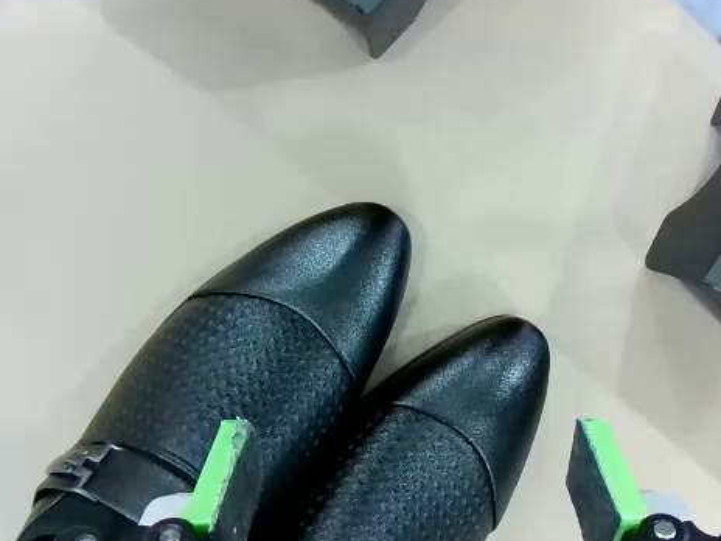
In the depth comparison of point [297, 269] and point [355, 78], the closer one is point [297, 269].
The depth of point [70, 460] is 17.5 centimeters.
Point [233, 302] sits 22.1 centimeters from the camera.
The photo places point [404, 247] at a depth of 24.4 centimeters.
